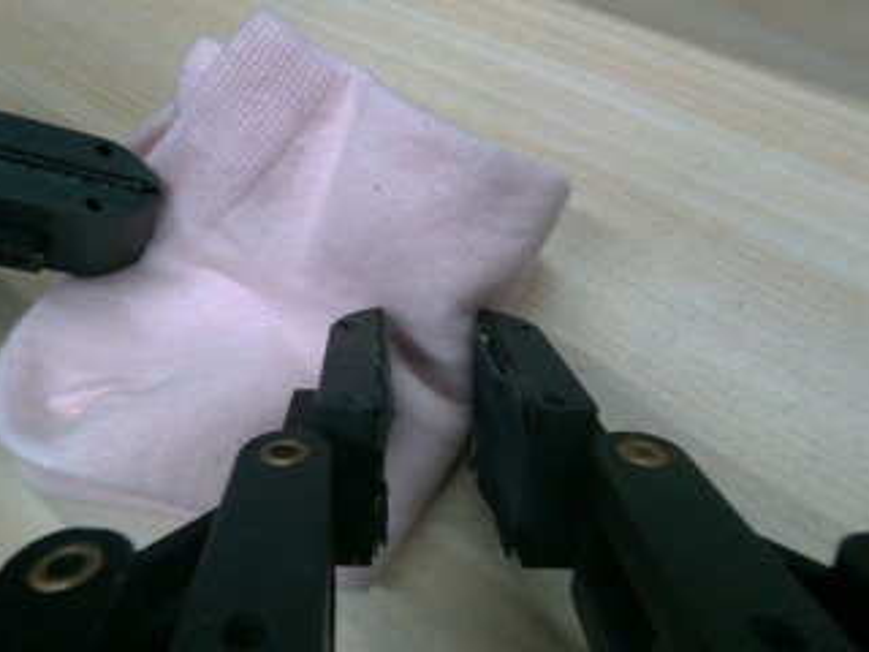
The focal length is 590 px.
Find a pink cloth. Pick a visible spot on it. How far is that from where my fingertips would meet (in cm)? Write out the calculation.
Where the fingertips would meet: pixel (425, 360), depth ≈ 11.2 cm
Pink cloth: pixel (343, 210), depth ≈ 9.3 cm
Forward = object depth - fingertip depth = 9.3 - 11.2 = -1.9 cm
Right of the fingertips ≈ -1.4 cm
Down from the fingertips ≈ -2.5 cm
Distance = sqrt(forward^2 + right^2 + down^2) = sqrt((-1.9)^2 + (-1.4)^2 + (-2.5)^2) = 3.4 cm
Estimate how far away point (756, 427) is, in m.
0.10
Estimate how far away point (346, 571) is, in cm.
10.6
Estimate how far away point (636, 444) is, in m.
0.07
